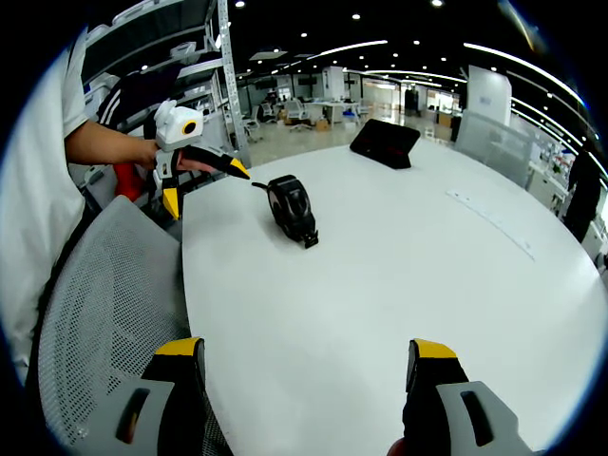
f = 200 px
the surface at (173,141) to the surface at (259,376) straight line (cm):
33.7
the surface at (246,106) z distance from camera (cm):
447.2
depth at the surface at (370,310) (cm):
21.0
camera-to-surface at (171,243) distance (cm):
32.2
the surface at (259,376) distance from lens (cm):
16.2
distance from the surface at (246,106) to the surface at (280,220) (cm):
578.8
farther from lens, the surface at (280,220) or the surface at (326,378):
surface at (280,220)
